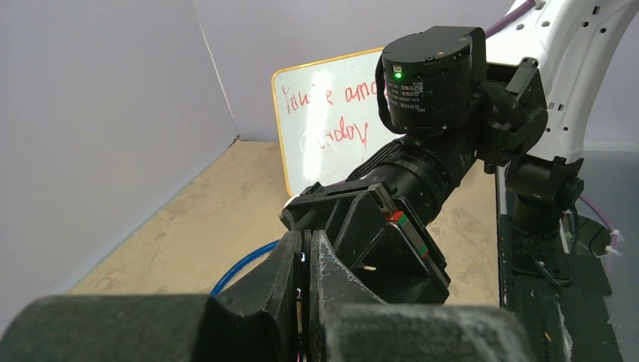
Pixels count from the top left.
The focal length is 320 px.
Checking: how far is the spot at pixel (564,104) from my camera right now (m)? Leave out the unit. 0.380
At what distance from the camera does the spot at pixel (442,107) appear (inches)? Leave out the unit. 8.0
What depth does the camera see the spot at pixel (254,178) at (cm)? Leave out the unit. 79.4
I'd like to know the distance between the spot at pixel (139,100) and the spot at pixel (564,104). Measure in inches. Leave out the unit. 30.7
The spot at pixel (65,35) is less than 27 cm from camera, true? nope
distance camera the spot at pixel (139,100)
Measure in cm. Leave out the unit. 71.8
